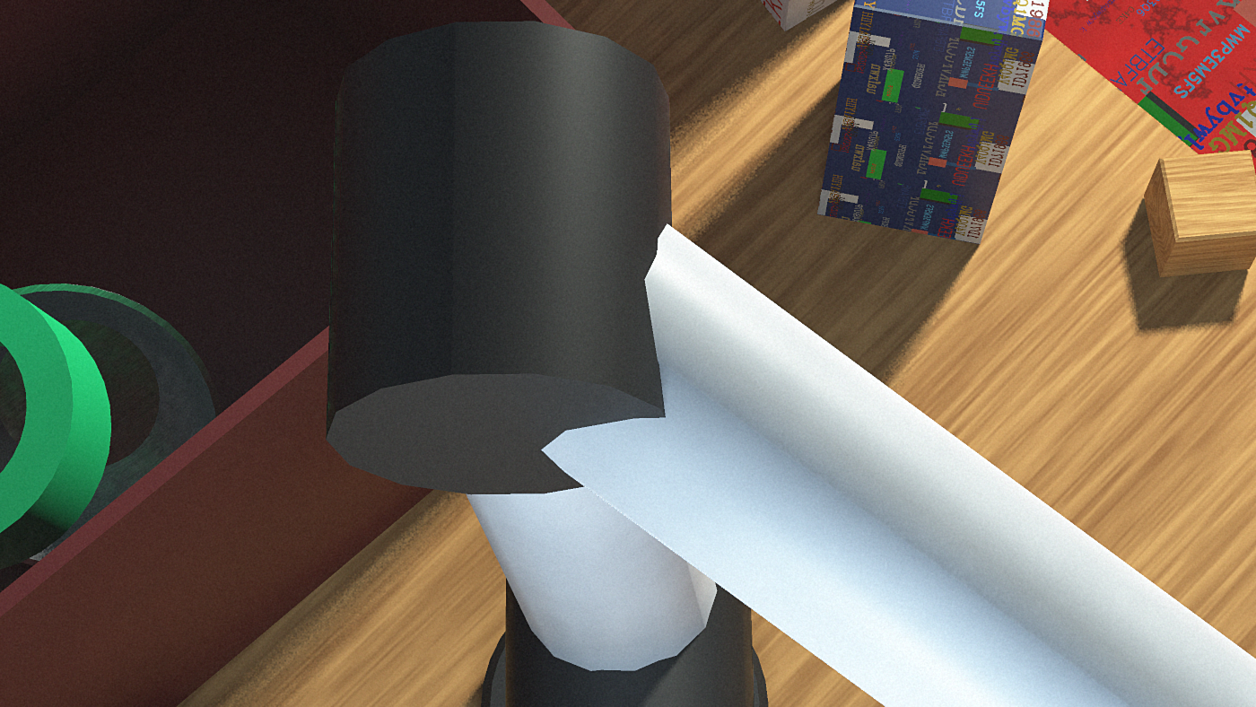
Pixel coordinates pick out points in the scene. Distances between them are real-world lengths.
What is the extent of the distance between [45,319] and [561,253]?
448 millimetres

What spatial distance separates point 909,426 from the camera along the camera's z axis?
0.74m

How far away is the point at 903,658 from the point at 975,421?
528 millimetres

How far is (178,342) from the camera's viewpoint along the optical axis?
3.879 ft

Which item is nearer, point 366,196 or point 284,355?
point 366,196

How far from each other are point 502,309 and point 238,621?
1.669ft

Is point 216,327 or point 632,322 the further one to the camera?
point 216,327

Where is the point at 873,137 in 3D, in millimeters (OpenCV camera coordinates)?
(105, -92, 1210)

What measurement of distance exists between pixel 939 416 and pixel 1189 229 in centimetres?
13.7

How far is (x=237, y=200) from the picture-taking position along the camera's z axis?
50.65 inches

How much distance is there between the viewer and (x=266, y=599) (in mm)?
1183

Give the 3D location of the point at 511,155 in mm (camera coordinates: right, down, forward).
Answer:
(-29, -50, 717)

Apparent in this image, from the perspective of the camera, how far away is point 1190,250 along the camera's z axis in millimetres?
1254

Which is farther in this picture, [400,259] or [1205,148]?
[1205,148]

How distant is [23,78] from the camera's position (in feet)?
4.12

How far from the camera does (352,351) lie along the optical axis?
717mm

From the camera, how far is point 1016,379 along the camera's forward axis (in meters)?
1.26

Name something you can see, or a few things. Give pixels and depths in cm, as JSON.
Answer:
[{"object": "box", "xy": [928, 111], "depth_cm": 117.9}]
